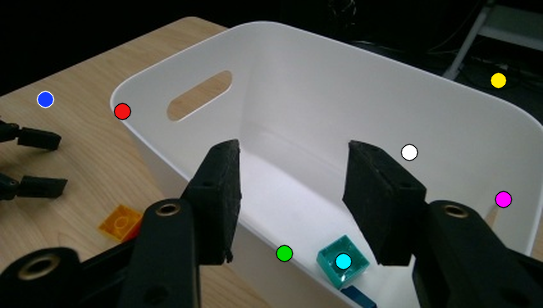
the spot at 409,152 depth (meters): 0.256
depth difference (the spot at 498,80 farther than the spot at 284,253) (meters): 1.492
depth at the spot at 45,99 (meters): 0.447
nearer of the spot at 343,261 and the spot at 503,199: spot at 503,199
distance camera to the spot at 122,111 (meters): 0.203
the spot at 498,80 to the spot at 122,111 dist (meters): 2.054
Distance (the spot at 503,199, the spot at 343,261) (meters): 0.128
